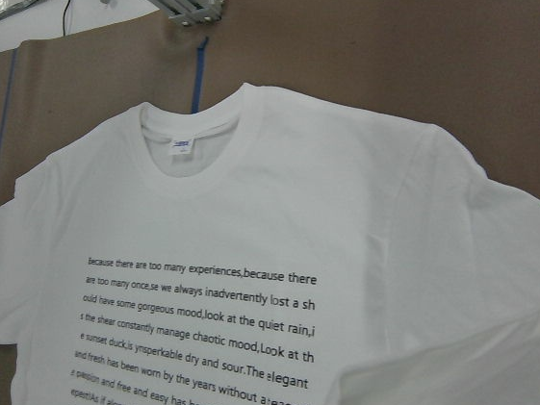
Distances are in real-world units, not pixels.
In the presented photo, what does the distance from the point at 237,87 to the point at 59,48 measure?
0.35m

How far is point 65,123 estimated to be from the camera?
63.1 centimetres

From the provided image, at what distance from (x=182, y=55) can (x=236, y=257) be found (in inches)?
10.07

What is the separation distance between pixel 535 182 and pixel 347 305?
0.17 metres

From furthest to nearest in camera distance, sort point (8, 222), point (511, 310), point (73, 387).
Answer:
1. point (8, 222)
2. point (73, 387)
3. point (511, 310)

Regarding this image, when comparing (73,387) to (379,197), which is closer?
(379,197)

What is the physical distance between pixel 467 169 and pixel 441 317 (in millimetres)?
119

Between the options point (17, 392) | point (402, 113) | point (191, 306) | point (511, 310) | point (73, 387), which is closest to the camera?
point (511, 310)

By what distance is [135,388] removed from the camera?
0.49 m

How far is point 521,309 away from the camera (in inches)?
12.54

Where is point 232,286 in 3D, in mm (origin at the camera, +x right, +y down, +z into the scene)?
(-37, 84, 444)

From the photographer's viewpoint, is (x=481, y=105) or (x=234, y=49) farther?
(x=234, y=49)

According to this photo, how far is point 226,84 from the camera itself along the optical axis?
492 millimetres

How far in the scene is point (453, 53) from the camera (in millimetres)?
372

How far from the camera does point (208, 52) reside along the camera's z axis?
51.3cm

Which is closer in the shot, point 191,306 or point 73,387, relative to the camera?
point 191,306

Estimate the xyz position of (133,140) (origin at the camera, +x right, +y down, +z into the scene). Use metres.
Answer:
(-0.168, -0.076, 0.550)

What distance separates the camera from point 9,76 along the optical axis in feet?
2.39

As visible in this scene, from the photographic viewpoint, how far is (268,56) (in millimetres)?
469

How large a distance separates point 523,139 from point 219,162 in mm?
285

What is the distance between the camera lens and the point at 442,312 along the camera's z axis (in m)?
0.34

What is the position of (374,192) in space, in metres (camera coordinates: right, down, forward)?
(0.091, -0.008, 0.384)

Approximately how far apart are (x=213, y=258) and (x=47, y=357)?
285 millimetres
